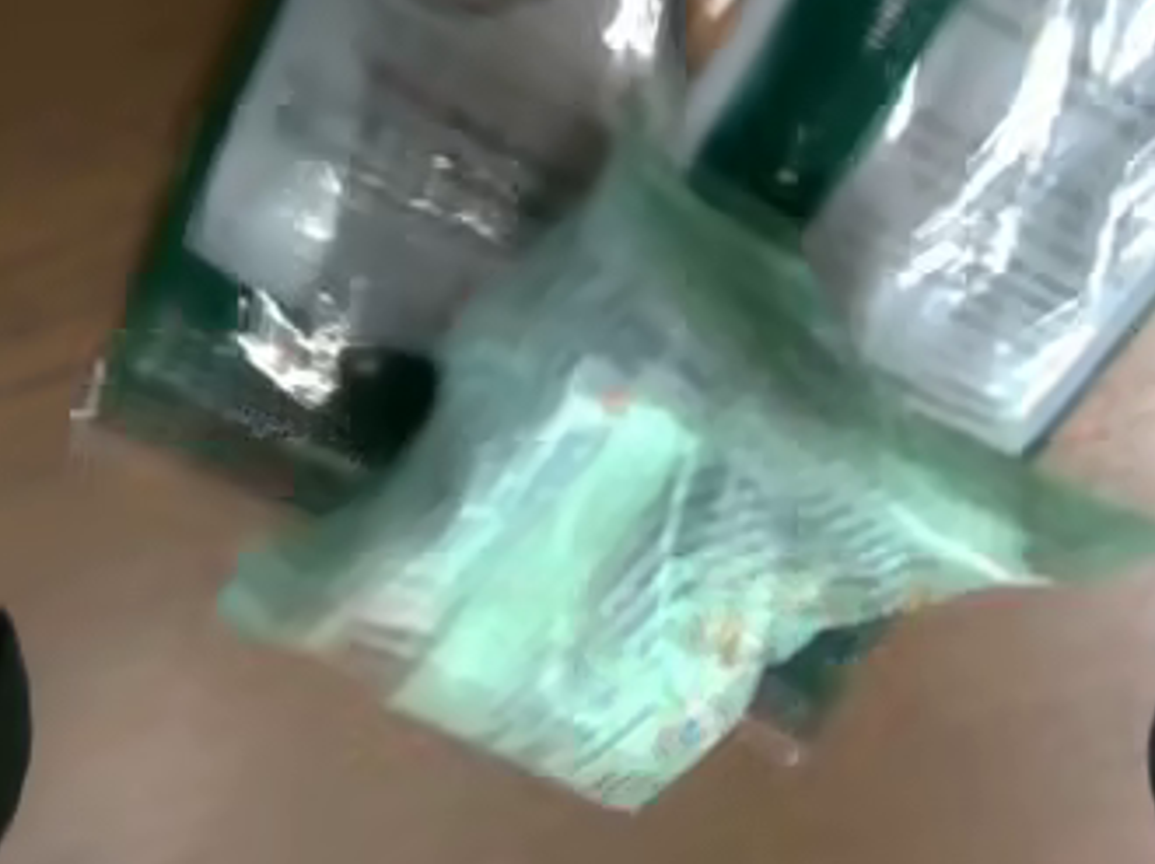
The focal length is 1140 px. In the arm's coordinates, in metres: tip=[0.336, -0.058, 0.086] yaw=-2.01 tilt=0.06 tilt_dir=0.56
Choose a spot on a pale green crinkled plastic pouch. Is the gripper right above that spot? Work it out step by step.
Pale green crinkled plastic pouch: at (645, 529)
Going straight down, the gripper lands at: (594, 274)
Error right in the picture ~ 0.009 m
Error up in the picture ~ -0.016 m
Picture right, in the arm's axes = (cos(yaw), sin(yaw)) = (cos(-2.01), sin(-2.01)) = (-0.425, -0.905)
Picture up, in the arm's axes = (-sin(yaw), cos(yaw)) = (0.905, -0.425)
Move = error right * picture right + error up * picture up = 0.009 * (-0.425, -0.905) + (-0.016) * (0.905, -0.425) = (-0.018, -0.001) m
Goal = tip + move = (0.336, -0.058) + (-0.018, -0.001) = (0.318, -0.059) m
Length of the move = sqrt((-0.018)**2 + (-0.001)**2) = 0.018 m
Lined up (within 0.02 m)? 0.018 < 0.02, so yes
